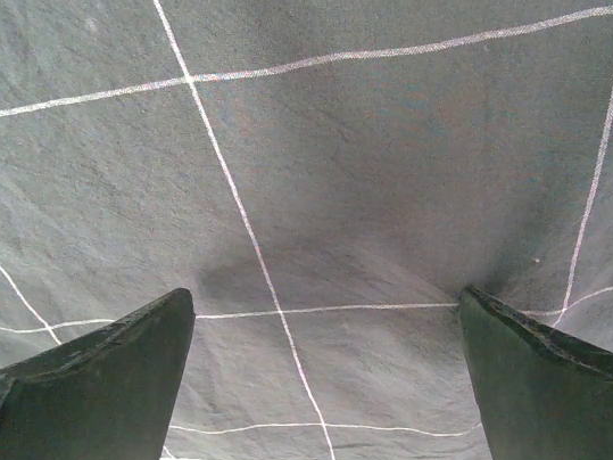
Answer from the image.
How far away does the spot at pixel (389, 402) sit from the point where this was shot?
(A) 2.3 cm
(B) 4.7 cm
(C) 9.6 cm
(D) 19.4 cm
D
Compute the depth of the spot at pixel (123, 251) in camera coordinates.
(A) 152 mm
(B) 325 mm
A
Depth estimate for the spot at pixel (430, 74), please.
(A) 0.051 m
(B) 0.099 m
B
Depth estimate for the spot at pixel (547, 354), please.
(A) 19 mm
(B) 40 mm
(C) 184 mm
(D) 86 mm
D
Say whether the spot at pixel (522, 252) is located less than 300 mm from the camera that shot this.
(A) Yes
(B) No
A
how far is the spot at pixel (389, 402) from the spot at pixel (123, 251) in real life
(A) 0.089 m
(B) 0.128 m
B
